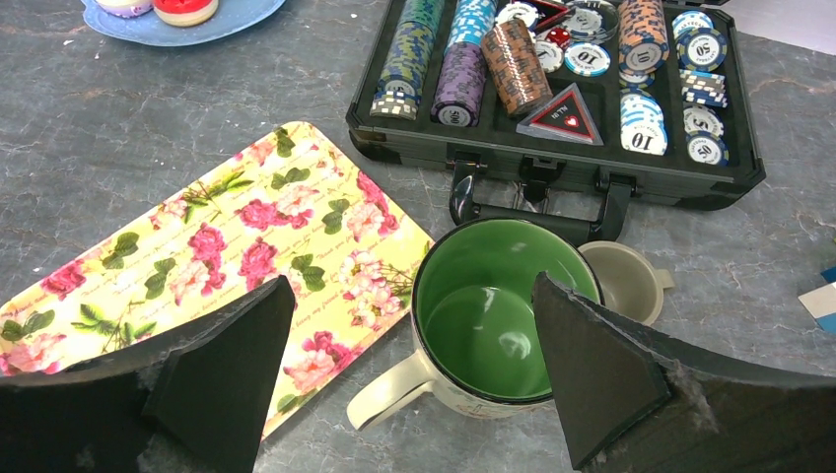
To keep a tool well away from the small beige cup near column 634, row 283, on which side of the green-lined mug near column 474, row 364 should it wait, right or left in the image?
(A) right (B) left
B
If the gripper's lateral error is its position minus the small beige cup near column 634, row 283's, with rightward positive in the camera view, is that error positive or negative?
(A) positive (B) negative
B
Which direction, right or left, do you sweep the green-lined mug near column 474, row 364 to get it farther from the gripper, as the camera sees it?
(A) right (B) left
A
